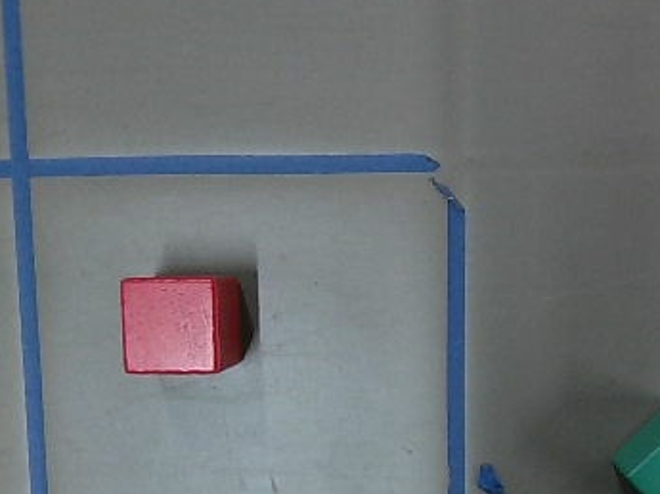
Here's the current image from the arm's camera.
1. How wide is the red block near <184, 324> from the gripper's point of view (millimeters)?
Around 47 millimeters across.
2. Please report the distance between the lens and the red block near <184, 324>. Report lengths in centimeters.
44.5 centimeters, roughly.
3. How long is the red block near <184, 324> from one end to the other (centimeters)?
About 6.6 centimeters, I think.
